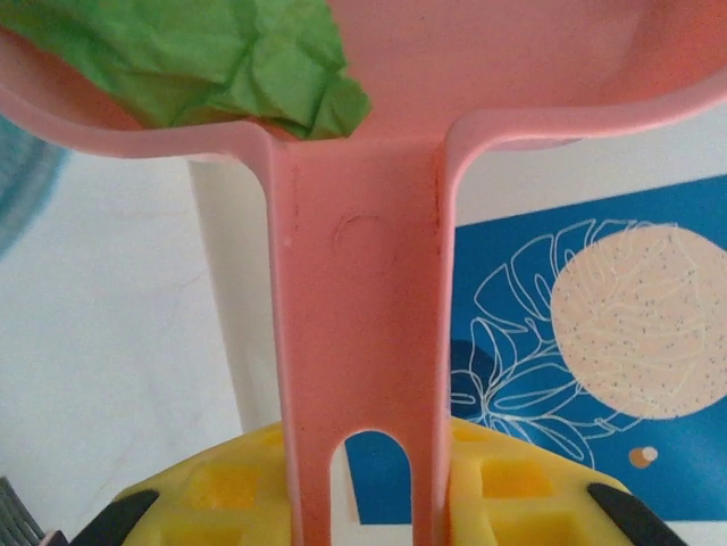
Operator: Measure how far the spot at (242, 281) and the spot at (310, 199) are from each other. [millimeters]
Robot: 654 mm.
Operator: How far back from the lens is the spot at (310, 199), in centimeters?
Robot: 7.0 cm.
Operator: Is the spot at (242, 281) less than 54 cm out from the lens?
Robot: Nope.
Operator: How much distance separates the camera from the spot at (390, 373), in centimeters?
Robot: 7.2 cm.
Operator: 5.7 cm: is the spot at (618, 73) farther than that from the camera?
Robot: Yep.
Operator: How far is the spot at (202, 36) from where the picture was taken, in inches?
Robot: 3.6 in.
